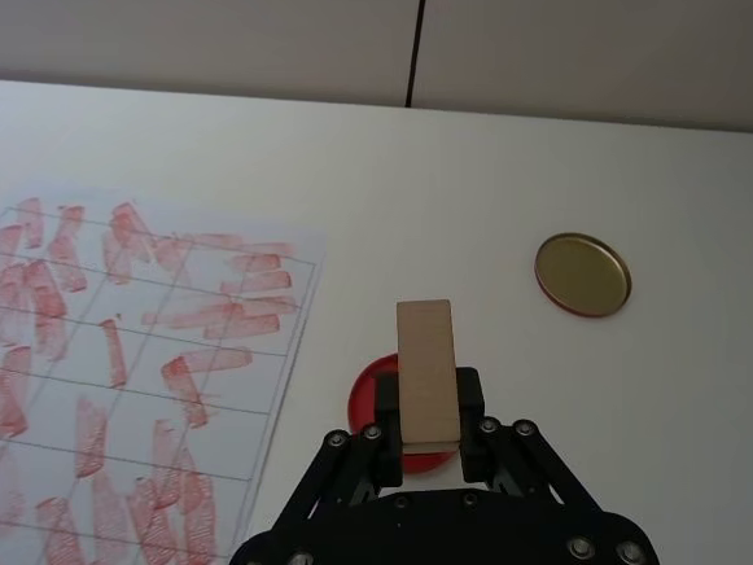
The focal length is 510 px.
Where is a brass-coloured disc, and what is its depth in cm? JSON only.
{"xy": [585, 276], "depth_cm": 34.4}
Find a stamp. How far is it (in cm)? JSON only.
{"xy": [424, 369], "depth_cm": 16.3}
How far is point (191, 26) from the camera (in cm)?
36.3
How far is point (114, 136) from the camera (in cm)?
35.9
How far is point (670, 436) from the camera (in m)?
0.293
